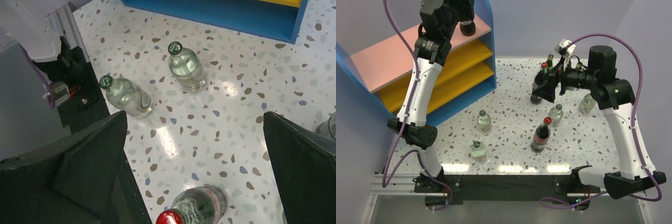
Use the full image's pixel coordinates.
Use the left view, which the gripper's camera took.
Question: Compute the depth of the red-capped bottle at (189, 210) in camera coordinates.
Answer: 10.6 inches

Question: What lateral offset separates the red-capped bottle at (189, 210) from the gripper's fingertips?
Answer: left by 0.3 inches

